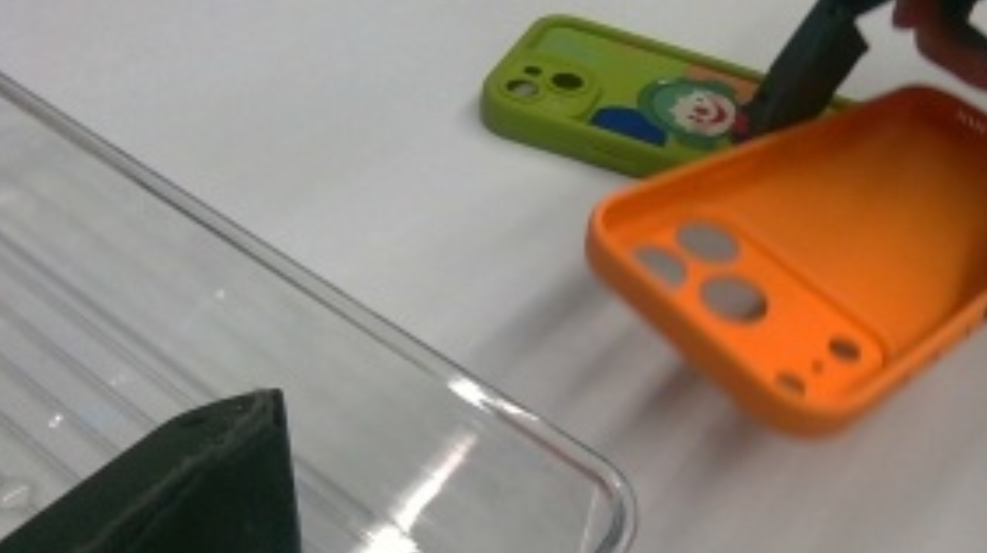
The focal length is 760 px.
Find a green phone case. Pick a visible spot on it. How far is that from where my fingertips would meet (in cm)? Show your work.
Where the fingertips would meet: at (667, 411), depth ≈ 11.2 cm
Green phone case: at (600, 96), depth ≈ 28.4 cm
Forward = object depth - fingertip depth = 28.4 - 11.2 = 17.2 cm
Right of the fingertips ≈ -0.9 cm
Down from the fingertips ≈ -10.8 cm
Total distance = √(forward² + right² + down²) = √(17.2² + (-0.9)² + (-10.8)²) = 20.3 cm
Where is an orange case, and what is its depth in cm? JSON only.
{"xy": [817, 253], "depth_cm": 19.1}
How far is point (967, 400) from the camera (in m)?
0.23
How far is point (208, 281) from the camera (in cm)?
21.8
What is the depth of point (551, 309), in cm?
22.7
